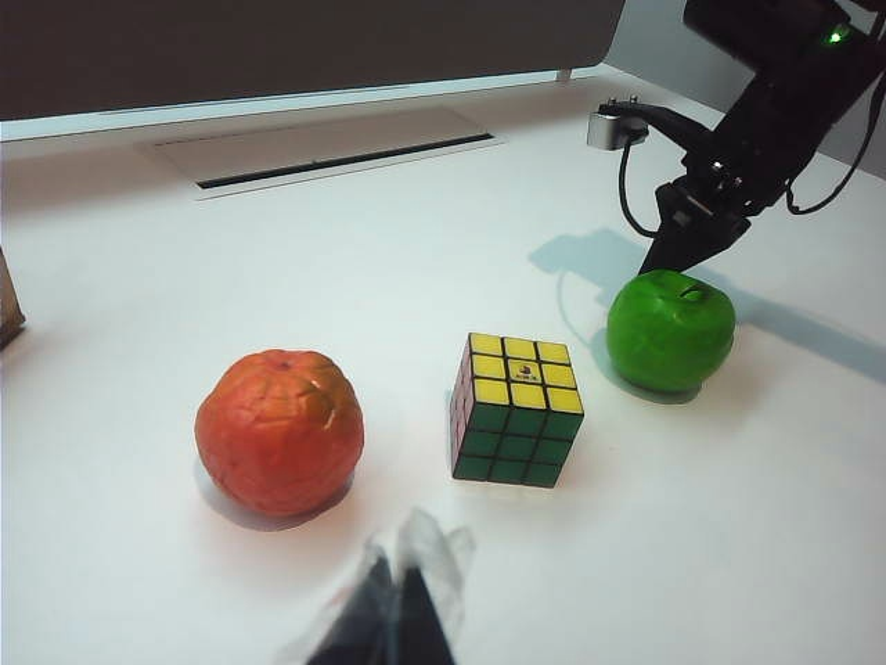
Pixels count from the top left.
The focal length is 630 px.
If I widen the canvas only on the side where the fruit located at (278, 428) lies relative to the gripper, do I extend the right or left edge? Left.
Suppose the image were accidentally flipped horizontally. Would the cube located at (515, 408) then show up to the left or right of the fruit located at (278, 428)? Left.
